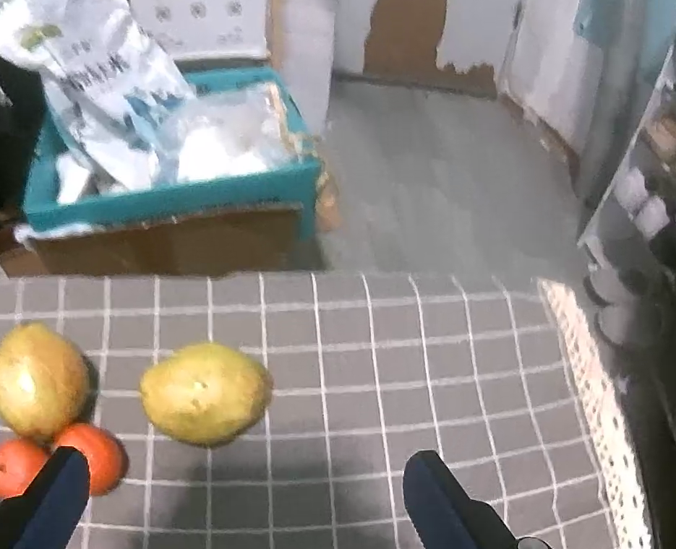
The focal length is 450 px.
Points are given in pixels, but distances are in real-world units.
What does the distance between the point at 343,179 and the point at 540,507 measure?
94.9 cm

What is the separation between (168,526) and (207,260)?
1.216ft

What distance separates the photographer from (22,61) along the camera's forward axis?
36.5 centimetres

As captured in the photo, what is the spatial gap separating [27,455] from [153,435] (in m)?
0.089

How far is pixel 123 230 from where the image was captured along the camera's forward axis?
0.465 meters

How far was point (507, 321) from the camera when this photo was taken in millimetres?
349

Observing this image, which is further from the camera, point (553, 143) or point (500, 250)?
point (553, 143)

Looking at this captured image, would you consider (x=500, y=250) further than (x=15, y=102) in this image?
Yes

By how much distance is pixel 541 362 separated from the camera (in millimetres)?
334

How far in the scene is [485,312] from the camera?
0.351 metres

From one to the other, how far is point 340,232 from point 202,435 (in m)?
0.760

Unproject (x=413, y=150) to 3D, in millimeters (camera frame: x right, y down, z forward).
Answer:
(230, -362, 1264)

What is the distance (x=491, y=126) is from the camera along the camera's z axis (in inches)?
58.72

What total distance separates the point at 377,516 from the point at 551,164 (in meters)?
1.457

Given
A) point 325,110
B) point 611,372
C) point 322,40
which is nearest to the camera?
point 611,372

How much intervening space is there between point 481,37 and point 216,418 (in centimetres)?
173.3

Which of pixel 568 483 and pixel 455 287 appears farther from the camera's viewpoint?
pixel 455 287

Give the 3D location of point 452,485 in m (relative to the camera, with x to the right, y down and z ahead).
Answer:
(0.028, 0.046, 0.091)

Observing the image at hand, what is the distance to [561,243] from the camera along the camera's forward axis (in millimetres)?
1101

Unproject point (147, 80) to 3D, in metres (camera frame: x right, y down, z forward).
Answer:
(-0.244, -0.276, 0.532)

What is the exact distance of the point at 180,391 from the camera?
0.235 metres

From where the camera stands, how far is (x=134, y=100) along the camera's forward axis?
0.484 m

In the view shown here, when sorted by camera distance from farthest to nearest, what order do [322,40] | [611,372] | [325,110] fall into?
[325,110]
[322,40]
[611,372]
